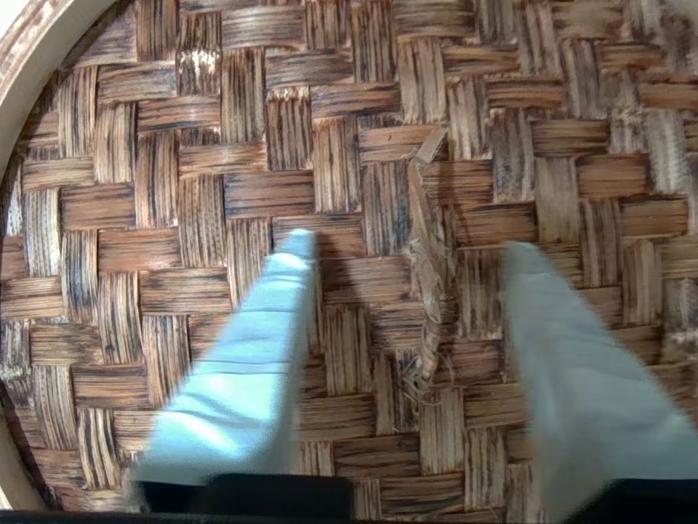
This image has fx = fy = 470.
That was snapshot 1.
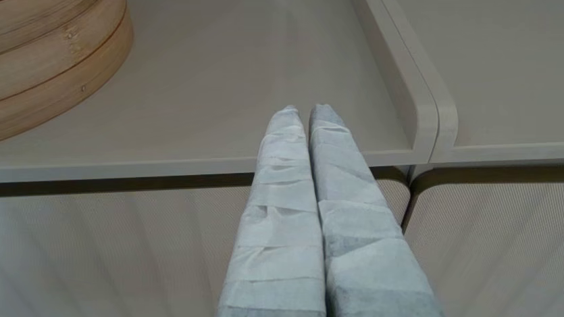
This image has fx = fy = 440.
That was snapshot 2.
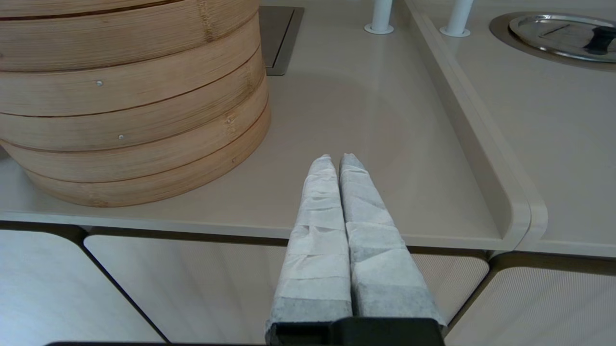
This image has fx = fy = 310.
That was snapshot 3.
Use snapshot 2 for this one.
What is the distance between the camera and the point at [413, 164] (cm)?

31.8 centimeters

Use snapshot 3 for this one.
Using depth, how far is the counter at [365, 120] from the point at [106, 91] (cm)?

25.8 centimeters

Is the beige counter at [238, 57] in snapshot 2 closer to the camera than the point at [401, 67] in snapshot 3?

yep

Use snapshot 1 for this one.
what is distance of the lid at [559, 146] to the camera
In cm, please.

14.9 centimeters

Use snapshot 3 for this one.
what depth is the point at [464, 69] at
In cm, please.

45.7 centimeters

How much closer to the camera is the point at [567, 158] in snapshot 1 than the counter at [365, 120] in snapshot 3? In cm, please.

21.5 centimeters

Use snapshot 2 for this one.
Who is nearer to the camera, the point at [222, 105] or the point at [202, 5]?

the point at [222, 105]

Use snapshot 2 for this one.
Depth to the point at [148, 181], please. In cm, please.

30.5 centimeters

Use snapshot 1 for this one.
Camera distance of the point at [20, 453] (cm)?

15.6 centimeters

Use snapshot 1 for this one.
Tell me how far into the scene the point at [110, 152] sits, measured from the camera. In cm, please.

15.2 centimeters

